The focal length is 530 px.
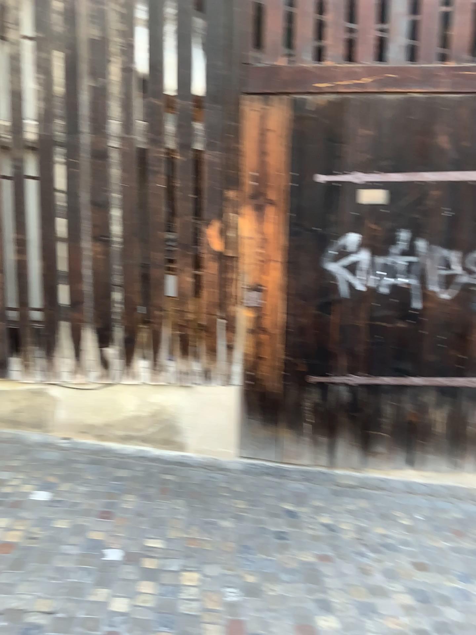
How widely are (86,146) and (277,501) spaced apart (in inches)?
104

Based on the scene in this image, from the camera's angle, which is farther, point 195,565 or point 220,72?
point 220,72

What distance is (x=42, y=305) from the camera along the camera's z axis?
3.76m

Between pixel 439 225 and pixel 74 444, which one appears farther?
pixel 74 444

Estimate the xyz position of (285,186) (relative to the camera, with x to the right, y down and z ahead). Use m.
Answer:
(0.31, -0.87, 3.55)

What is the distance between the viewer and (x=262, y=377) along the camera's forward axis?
375 centimetres

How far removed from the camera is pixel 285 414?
3.78 m

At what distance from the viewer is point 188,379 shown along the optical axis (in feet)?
12.3

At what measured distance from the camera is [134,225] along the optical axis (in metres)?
3.63

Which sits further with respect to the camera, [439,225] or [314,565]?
[439,225]

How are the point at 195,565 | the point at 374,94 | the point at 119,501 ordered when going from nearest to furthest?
the point at 195,565 → the point at 119,501 → the point at 374,94

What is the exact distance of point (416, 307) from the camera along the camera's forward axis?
143 inches

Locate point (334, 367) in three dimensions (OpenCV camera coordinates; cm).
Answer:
(67, 36, 372)

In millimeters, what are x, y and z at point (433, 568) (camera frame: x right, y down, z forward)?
(1025, 1327, 2779)

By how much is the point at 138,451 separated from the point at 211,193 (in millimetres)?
1882

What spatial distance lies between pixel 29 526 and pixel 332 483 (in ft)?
6.46

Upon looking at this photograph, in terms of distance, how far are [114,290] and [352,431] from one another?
6.44ft

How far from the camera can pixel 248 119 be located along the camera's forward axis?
11.5 ft

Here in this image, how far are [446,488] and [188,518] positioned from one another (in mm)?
1899

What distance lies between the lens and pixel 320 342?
370 cm

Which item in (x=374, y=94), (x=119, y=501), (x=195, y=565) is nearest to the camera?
(x=195, y=565)

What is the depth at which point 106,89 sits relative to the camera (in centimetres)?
352

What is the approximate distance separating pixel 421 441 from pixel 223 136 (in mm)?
2538
